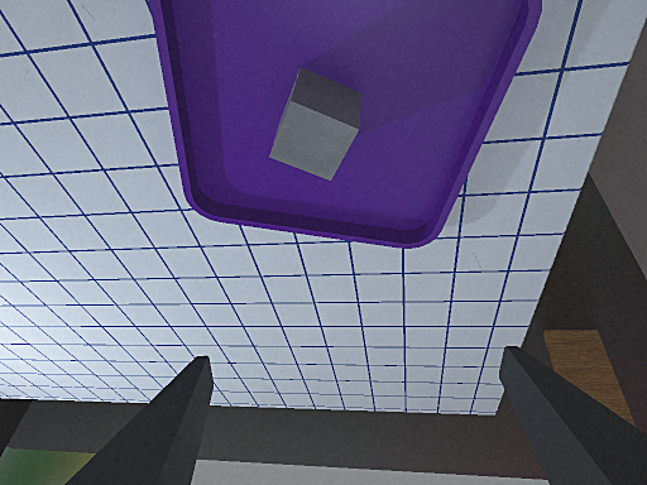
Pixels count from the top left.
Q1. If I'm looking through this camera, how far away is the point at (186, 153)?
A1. 31.5 centimetres

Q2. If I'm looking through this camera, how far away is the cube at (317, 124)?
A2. 25.2 centimetres

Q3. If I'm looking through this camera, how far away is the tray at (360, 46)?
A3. 25.9 centimetres

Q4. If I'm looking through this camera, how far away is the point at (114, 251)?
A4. 44.0 centimetres

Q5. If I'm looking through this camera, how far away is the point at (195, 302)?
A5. 49.8 centimetres

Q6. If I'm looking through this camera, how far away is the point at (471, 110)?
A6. 28.4 centimetres

